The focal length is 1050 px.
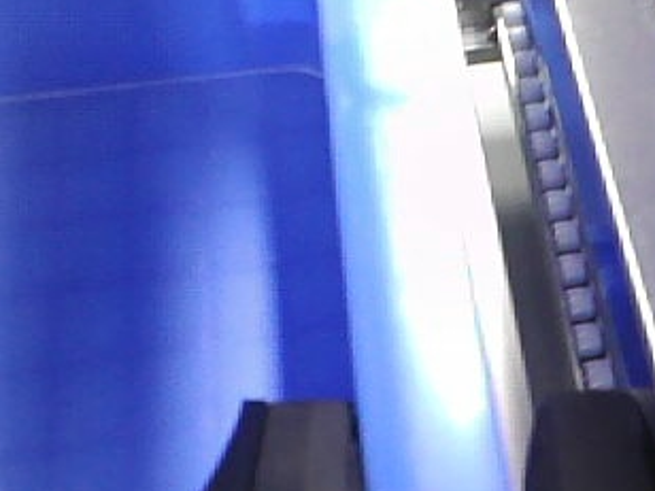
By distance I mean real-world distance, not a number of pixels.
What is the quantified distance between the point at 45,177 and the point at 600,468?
0.267 meters

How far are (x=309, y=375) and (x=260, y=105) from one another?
92 mm

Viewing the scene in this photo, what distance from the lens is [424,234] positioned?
13.2 centimetres

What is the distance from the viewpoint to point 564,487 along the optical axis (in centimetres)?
9.3

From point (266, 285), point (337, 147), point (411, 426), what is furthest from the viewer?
point (266, 285)

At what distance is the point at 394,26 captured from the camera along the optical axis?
5.92 inches

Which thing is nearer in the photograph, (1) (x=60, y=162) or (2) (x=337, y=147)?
(2) (x=337, y=147)

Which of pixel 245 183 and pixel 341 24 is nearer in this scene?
pixel 341 24

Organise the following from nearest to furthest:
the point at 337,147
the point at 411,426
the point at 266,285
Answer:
the point at 411,426 < the point at 337,147 < the point at 266,285

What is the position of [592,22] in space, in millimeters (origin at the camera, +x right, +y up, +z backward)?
(91, 77, -352)

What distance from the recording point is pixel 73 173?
0.334 m

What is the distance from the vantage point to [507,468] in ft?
0.355

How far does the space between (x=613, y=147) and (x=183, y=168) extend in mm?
135

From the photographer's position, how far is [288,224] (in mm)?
322

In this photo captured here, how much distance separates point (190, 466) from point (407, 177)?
0.175 meters

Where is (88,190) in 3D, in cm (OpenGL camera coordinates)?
(-7.3, 1.7, -33.1)

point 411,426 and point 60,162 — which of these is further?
point 60,162

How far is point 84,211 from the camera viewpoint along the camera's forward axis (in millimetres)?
329

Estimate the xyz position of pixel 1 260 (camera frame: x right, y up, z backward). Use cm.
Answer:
(-9.6, -0.4, -32.5)

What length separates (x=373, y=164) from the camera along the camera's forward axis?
0.137 m

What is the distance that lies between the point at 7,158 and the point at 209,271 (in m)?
0.076

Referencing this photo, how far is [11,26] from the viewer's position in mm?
315

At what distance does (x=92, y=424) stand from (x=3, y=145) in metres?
0.096
